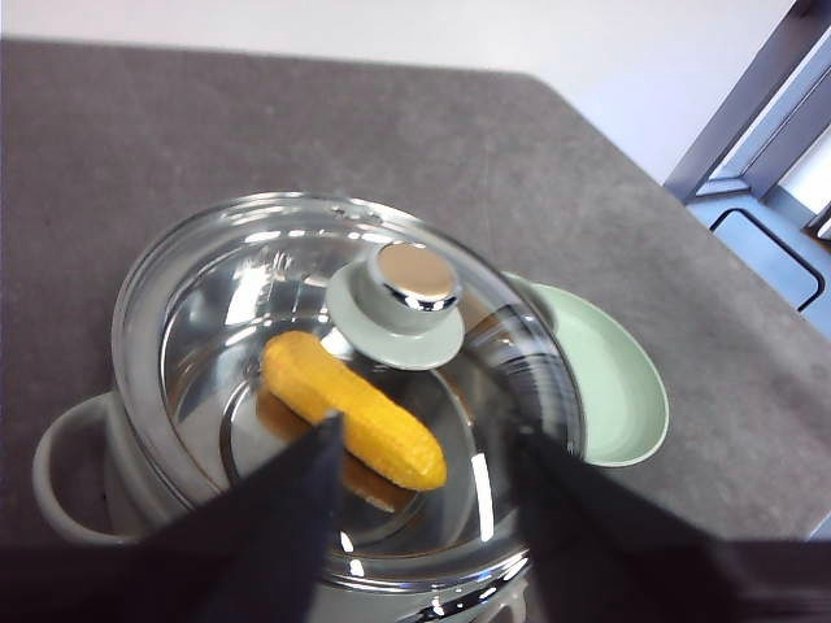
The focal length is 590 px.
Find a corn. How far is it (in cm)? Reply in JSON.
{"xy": [301, 373], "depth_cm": 30.2}
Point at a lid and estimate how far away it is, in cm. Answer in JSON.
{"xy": [240, 275], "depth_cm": 34.3}
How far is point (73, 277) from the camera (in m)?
0.438
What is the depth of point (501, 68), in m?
1.026
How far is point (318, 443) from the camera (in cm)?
11.3
